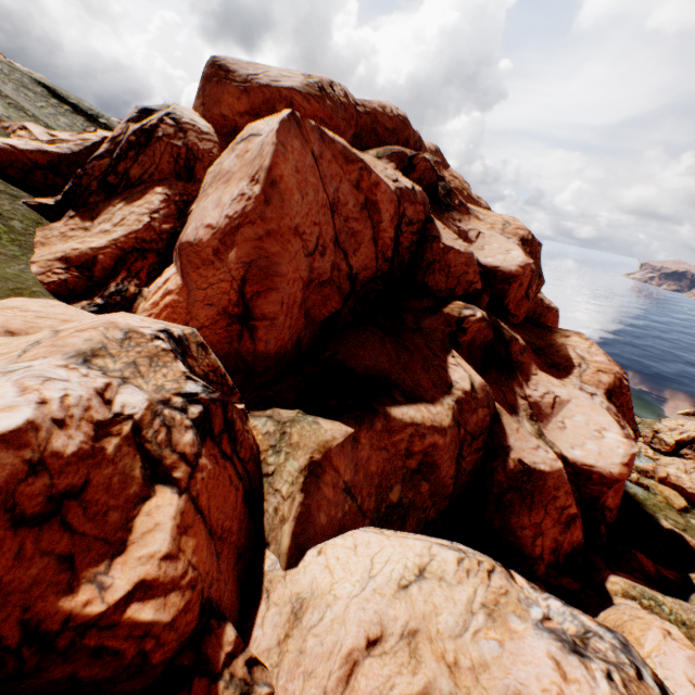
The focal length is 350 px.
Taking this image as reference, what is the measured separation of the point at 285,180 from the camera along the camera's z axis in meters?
15.2

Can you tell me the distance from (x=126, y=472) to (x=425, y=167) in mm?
31504

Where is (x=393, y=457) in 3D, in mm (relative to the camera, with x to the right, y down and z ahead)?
(1926, 4599, 14500)

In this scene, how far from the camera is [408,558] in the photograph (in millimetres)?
8242

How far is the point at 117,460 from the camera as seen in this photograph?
621cm

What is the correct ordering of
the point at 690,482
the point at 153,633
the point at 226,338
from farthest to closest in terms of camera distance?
the point at 690,482
the point at 226,338
the point at 153,633

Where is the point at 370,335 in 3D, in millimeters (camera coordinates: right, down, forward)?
(1371, -733, 20406)

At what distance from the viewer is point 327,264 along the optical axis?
20.2m

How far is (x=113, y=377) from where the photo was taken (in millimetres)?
7727

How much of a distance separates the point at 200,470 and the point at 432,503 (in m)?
13.4

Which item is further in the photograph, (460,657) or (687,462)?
(687,462)

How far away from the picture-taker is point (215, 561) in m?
7.36

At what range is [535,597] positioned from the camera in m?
9.64

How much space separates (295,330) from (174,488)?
37.4ft

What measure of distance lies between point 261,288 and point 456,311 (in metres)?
13.8

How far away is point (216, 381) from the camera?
11.6 metres

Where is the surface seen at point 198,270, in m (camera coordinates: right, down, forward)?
(-6.79, -3.48, 15.80)

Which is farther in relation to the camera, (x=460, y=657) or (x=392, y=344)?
(x=392, y=344)

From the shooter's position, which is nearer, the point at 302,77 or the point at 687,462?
the point at 302,77

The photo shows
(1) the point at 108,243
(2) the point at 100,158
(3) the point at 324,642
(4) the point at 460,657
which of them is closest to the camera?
(4) the point at 460,657

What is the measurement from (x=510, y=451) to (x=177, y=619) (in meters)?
18.3

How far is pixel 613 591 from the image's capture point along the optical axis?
63.7 ft

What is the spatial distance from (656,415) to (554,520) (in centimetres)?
5190
